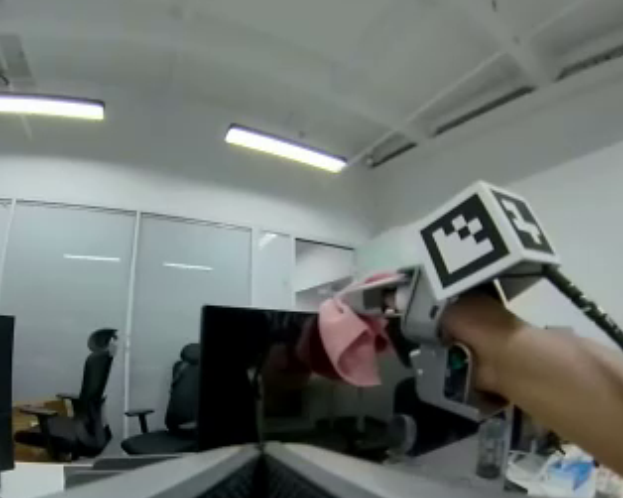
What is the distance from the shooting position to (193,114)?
3120mm

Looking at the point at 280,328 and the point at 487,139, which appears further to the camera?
the point at 487,139

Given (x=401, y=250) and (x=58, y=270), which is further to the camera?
(x=401, y=250)

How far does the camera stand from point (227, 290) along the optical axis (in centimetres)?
281.1

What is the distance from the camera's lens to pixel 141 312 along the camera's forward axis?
7.556ft

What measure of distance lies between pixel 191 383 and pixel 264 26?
2969 millimetres

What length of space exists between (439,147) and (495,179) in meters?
0.860

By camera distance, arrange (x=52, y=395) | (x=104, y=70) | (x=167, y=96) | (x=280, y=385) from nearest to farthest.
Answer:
(x=280, y=385), (x=52, y=395), (x=104, y=70), (x=167, y=96)

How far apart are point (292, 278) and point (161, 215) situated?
1.524 meters

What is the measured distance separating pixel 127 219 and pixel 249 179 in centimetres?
138.4

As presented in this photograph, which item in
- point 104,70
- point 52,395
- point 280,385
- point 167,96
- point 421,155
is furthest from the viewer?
point 421,155

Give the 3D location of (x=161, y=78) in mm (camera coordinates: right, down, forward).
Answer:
(-1418, -1789, 2639)

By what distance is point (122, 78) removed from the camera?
2499 millimetres

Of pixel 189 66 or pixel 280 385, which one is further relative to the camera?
pixel 189 66

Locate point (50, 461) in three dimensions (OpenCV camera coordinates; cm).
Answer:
(-157.4, 128.2, 109.9)

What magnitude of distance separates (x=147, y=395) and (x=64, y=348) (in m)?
0.843

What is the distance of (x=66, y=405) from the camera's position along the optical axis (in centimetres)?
156.1

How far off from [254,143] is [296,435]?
8.453 feet

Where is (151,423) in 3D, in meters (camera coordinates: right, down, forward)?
(-1.357, 1.511, 2.059)

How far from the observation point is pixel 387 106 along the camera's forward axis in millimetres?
3257

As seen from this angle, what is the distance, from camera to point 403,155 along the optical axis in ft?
13.027

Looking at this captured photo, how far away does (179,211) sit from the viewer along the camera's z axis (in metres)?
2.763

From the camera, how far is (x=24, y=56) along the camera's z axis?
183.5 cm
